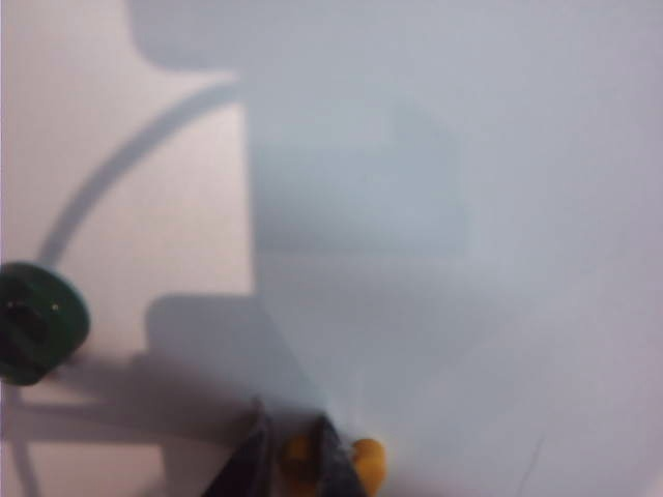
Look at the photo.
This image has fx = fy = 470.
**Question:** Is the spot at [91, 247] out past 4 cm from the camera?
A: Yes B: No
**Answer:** A

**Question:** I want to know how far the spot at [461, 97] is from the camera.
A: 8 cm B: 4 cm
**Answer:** A

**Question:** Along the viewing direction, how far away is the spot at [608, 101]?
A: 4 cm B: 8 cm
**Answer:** B

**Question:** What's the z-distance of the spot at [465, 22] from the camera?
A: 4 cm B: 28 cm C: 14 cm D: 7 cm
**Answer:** D

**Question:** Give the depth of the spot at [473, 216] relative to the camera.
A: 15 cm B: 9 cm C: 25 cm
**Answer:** B

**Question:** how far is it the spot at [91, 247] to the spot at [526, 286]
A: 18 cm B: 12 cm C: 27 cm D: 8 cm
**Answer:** D

